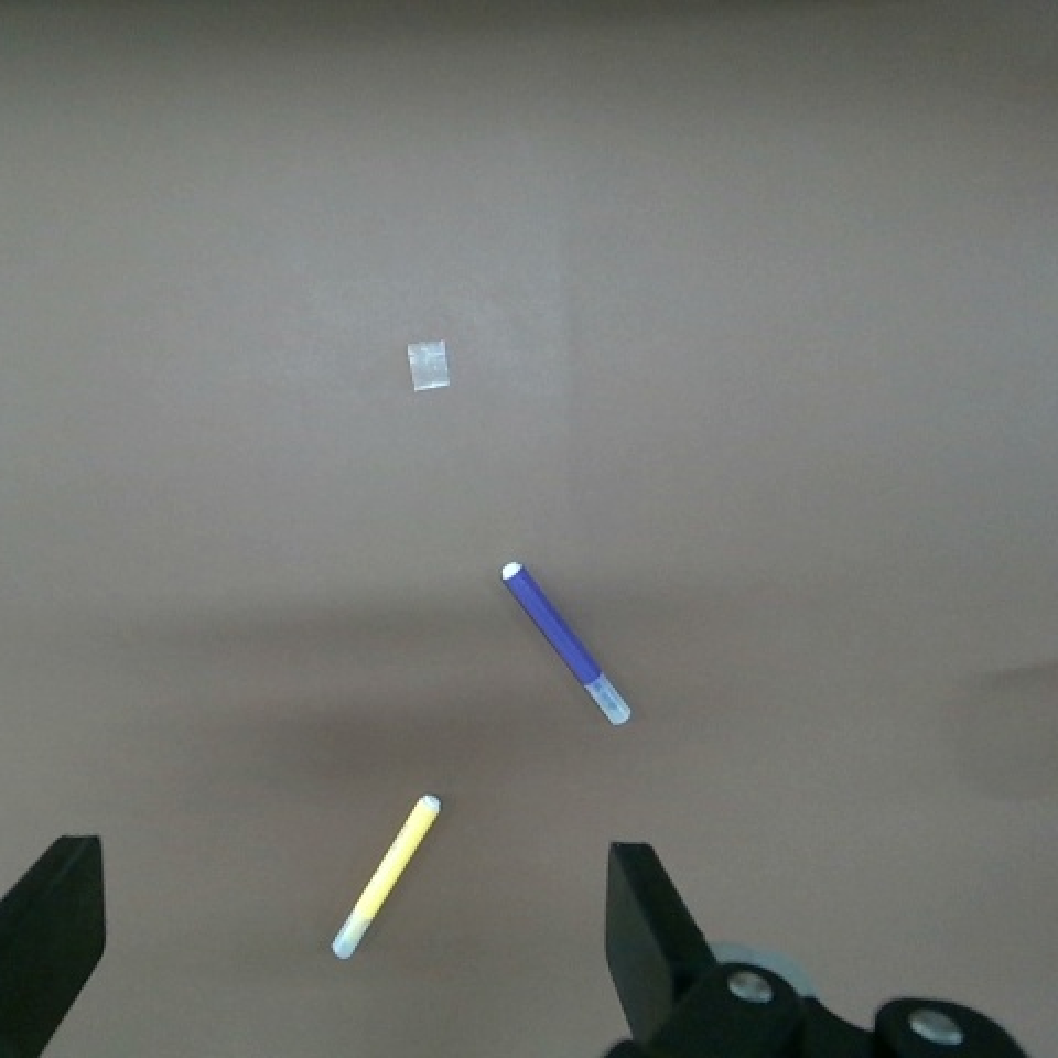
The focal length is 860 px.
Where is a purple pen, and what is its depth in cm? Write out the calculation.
Location: (521, 583)
Opposite edges: (506, 564), (624, 721)
Size in the image = sqrt((624 - 506)^2 + (721 - 564)^2) = 196 px
True size ≈ 13.5 cm
Depth = focal length * true size / size in the image = 860 * 13.5 / 196 = 59.2 cm
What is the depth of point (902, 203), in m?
0.544
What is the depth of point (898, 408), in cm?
55.8
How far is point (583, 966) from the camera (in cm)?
60.6
